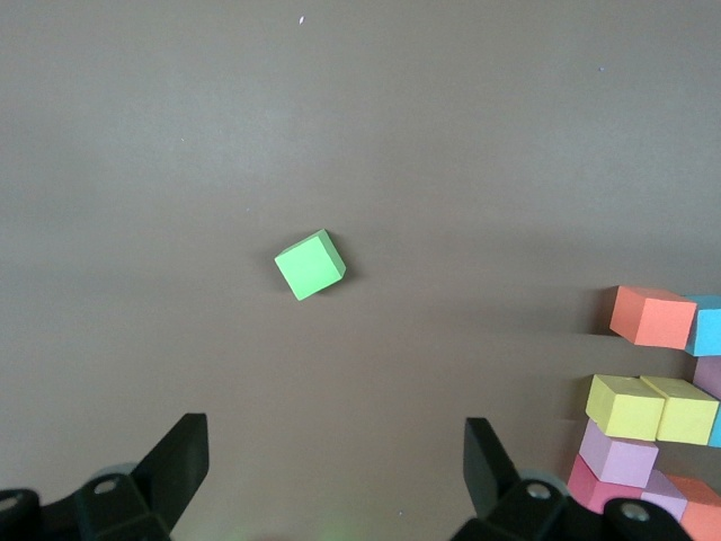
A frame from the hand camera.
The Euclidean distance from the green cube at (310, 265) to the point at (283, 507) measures 39.4 cm.
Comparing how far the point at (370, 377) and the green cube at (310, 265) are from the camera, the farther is the point at (370, 377).
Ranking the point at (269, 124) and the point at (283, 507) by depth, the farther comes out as the point at (283, 507).
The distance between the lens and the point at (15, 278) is 59.9 cm.
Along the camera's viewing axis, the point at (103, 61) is 53.5 cm out.
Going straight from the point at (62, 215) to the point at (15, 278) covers 11.9 cm.
